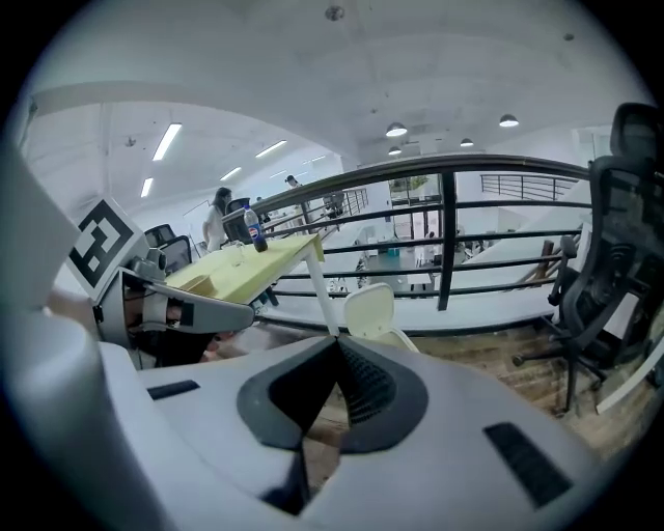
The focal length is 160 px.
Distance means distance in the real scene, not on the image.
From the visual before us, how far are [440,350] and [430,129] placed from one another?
642.1cm

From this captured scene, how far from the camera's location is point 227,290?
399 mm

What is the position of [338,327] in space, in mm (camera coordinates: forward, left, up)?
(1076, -26, -476)

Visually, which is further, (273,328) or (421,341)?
(273,328)

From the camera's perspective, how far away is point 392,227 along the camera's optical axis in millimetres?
6711

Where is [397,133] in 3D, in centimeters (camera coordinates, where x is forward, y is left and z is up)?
(294.8, -148.3, 303.0)

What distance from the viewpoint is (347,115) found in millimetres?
3135

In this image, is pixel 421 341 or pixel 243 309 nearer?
pixel 243 309

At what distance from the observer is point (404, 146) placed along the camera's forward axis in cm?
482.2

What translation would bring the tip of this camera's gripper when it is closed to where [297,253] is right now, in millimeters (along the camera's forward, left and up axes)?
(554, 156, 86)

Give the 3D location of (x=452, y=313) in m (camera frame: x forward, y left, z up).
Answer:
(0.853, -0.767, -0.343)

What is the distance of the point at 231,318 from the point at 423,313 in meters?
1.10

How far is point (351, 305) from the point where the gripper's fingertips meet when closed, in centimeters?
40.7

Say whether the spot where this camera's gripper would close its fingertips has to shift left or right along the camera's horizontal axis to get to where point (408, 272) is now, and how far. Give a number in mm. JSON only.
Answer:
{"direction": "right", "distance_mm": 439}

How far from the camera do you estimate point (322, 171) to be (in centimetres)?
496.1

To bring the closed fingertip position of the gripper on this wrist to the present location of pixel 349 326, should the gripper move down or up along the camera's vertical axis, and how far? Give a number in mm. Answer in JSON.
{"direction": "down", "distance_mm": 181}

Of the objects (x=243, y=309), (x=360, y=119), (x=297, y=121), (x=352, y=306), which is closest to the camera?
(x=243, y=309)

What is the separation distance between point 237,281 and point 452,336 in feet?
3.89

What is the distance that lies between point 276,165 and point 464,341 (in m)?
6.43

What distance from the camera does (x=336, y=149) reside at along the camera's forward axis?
3.72 metres

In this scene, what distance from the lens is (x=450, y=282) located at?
796mm

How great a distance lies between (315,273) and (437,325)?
31.85 inches

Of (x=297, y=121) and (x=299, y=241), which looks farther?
(x=297, y=121)

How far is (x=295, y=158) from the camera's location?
15.534 feet

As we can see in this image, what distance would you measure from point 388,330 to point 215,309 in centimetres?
61.3

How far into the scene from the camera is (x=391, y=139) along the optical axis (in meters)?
4.46

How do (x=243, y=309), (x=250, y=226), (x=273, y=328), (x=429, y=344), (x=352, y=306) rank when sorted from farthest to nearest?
(x=273, y=328)
(x=429, y=344)
(x=250, y=226)
(x=352, y=306)
(x=243, y=309)
